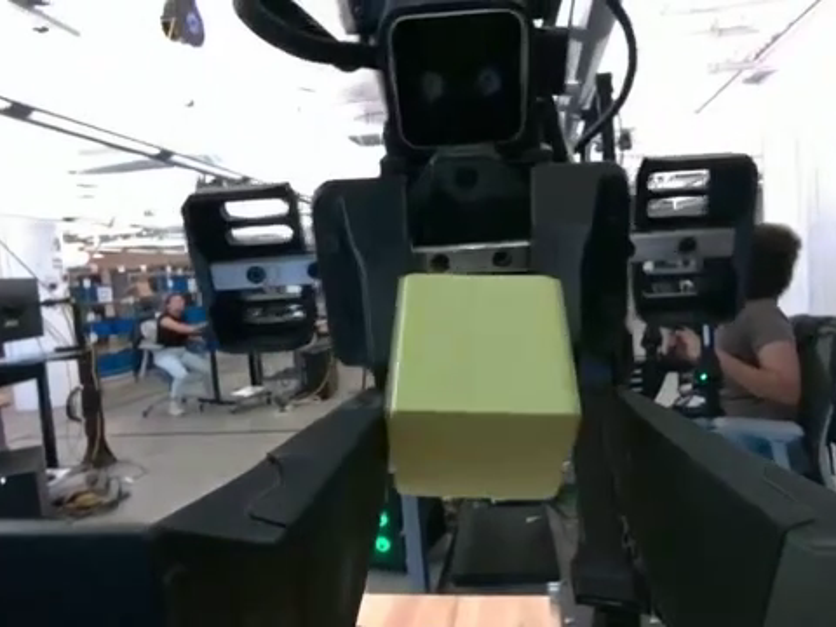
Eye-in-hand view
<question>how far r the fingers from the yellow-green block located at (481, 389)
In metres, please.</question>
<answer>Approx. 0.009 metres.</answer>
